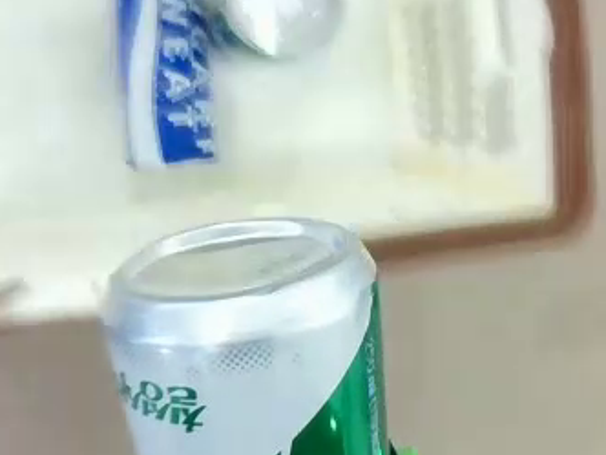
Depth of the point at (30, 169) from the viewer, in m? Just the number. 0.395
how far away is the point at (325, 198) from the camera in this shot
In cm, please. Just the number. 38.8
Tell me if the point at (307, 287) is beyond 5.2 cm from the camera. yep
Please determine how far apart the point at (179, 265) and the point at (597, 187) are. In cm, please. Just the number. 45.0
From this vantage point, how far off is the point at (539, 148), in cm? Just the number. 25.7
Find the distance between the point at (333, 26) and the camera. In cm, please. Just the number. 29.2
